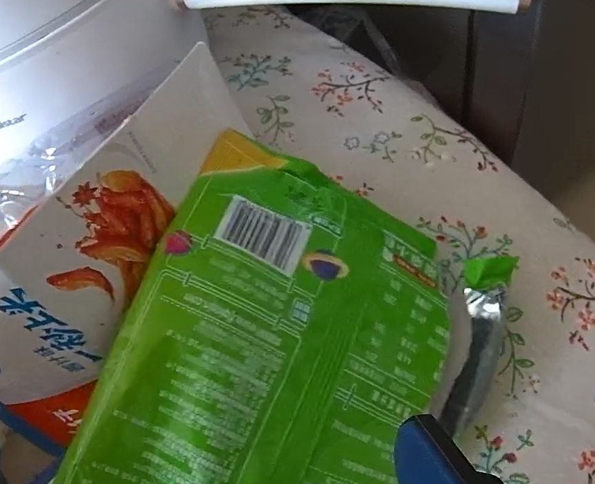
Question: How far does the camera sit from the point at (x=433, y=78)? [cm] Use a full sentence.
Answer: The point at (x=433, y=78) sits 49.3 cm from the camera.

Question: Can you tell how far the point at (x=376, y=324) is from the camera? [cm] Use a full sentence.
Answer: Relative to the camera, the point at (x=376, y=324) sits at a depth of 19.8 cm.

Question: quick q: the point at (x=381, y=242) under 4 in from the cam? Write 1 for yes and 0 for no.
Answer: 0

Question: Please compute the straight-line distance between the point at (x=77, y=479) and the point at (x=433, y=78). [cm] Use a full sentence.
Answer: The 3D distance between the point at (x=77, y=479) and the point at (x=433, y=78) comes to 48.2 cm.

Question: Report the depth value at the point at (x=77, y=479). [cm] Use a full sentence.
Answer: Along the camera's viewing axis, the point at (x=77, y=479) is 14.4 cm out.

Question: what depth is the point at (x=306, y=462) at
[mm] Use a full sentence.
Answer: The estimated depth of the point at (x=306, y=462) from the camera is 170 mm.

